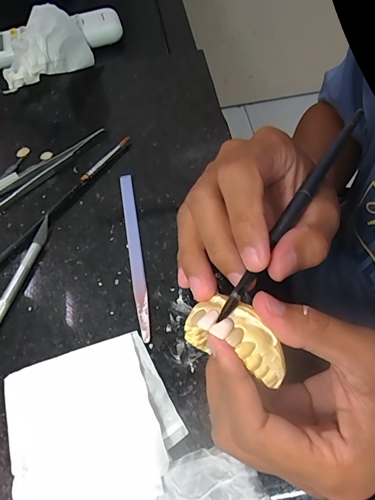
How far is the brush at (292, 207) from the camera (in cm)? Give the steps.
Edge pixels: (362, 110), (218, 322)
Physical size across the line of sight ≈ 13.5 cm
Size in the image = √((362 - 218)² + (322 - 110)²) = 256 px
Focal length ≈ 360 px
Depth = focal length · physical size / size in the image = 360 · 13.5 / 256 = 19.0 cm
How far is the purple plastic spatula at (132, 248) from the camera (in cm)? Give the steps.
Edge pixels: (124, 175), (147, 343)
Physical size across the line of sight ≈ 12.6 cm
Size in the image = √((147 - 124)² + (343 - 175)²) = 170 px
Depth = focal length · physical size / size in the image = 360 · 12.6 / 170 = 26.7 cm
